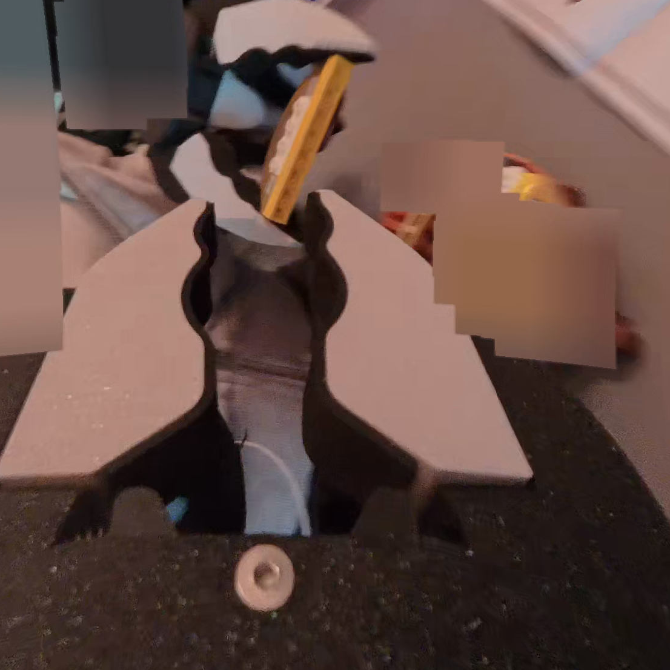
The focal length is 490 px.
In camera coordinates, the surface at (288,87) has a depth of 22.6 centimetres.
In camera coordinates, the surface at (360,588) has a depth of 5.5 centimetres.
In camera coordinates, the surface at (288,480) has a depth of 30.0 centimetres.
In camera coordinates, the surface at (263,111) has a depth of 23.6 centimetres.
